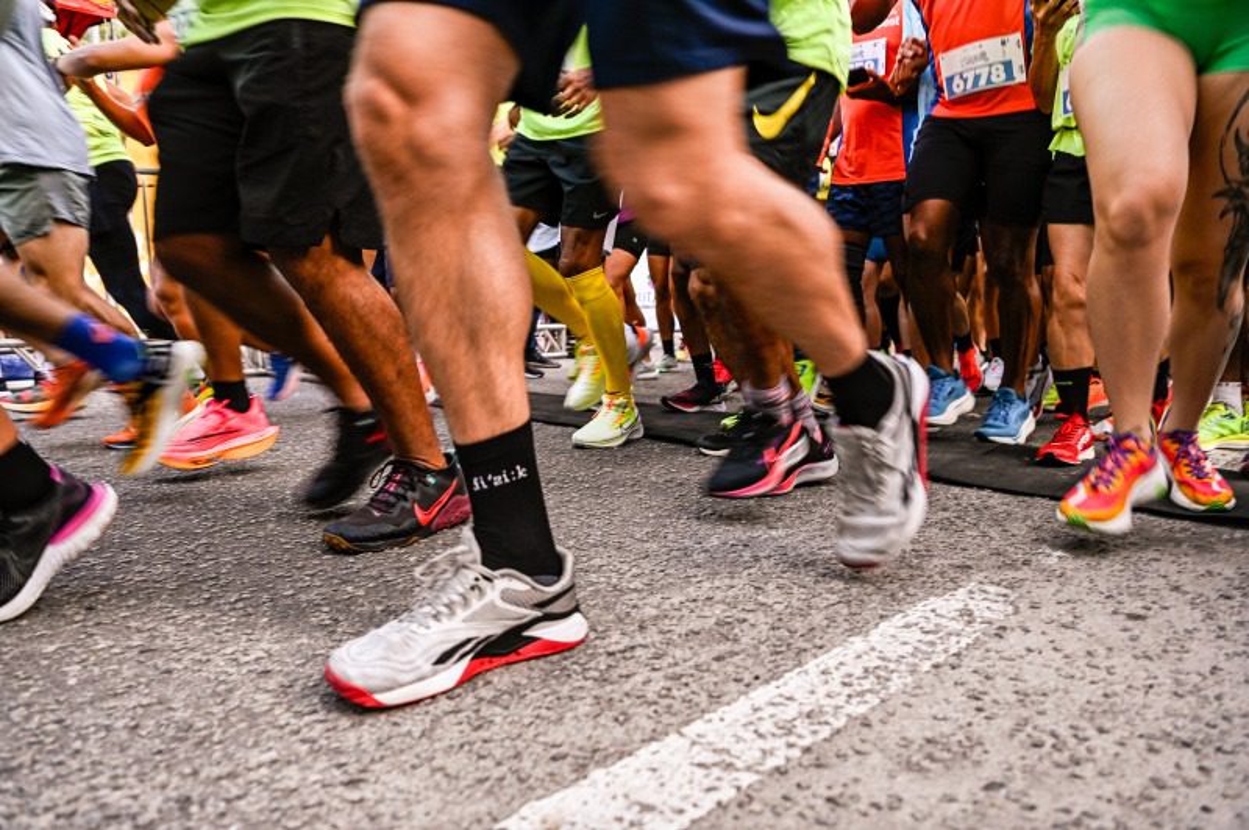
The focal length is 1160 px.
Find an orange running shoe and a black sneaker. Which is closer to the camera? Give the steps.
Orange running shoe: pixel (220, 437), depth ~ 257.9 cm
Black sneaker: pixel (403, 509), depth ~ 186.4 cm
Compare the depths: 186.4 < 257.9
Closer to the camera: black sneaker
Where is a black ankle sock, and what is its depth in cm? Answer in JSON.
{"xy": [509, 504], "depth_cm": 143.8}
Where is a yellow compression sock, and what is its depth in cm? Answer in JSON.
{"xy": [604, 326], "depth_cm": 288.6}
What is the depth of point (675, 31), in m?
1.31
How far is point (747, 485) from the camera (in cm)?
213.3
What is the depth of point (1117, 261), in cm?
178.7
